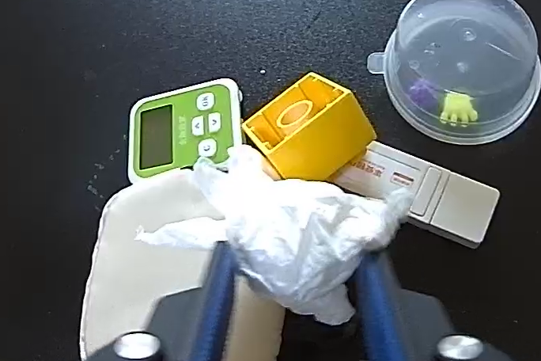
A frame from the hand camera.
If objects in the photo were listed from top to bottom, which of the flat white test cassette near (441, 198) or the yellow toy block near (311, 127) would come later? Answer in JSON. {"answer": "the flat white test cassette"}
If a sideways scanning beam hits the crumpled white tissue near (303, 237) after the flat white test cassette near (441, 198), is it travelling toward the left or right? Answer in JSON. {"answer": "left"}
If the two objects were actually the same size, which would look bigger in the image, the crumpled white tissue near (303, 237) or the green timer near (184, 127)? Answer in JSON. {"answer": "the crumpled white tissue"}
If the picture were rotated 90 degrees clockwise, would the flat white test cassette near (441, 198) appear above or below the cream fabric pouch near (145, 257)? Answer in JSON. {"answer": "below"}
The cream fabric pouch near (145, 257) would end up on which side, left or right, if the picture were turned through 180°? Answer in JSON. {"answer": "right"}
If the yellow toy block near (311, 127) were pushed straight toward the green timer near (184, 127), which way would it move from the camera's view, right or left? Answer in JSON. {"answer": "left"}
